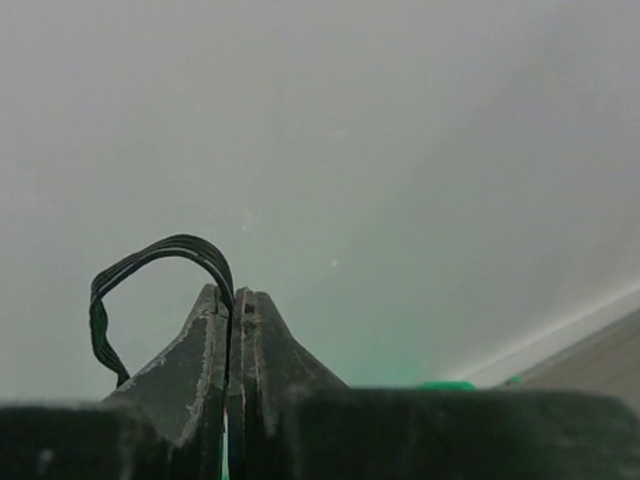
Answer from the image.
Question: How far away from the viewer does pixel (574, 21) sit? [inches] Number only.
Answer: 15.5

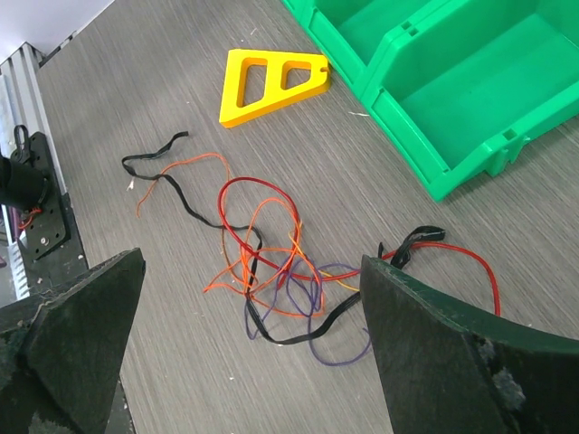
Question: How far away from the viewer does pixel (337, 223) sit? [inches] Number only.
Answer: 15.1

